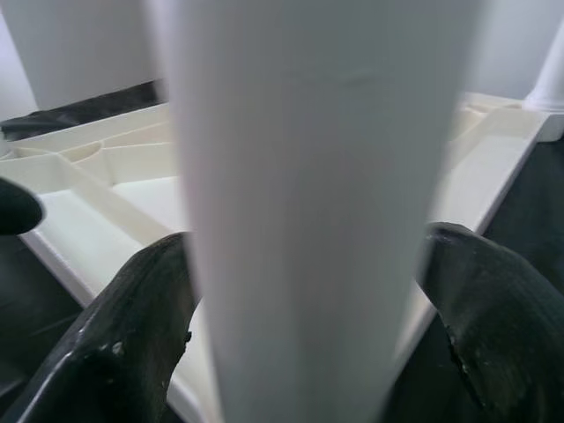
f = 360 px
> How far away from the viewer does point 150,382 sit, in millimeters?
63 millimeters.
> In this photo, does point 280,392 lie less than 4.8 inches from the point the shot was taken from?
Yep.
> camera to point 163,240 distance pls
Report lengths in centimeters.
7.6 centimeters.
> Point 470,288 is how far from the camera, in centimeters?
7.3 centimeters.
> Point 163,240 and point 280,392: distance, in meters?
0.039 meters.
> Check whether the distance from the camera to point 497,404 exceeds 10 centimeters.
Nope.
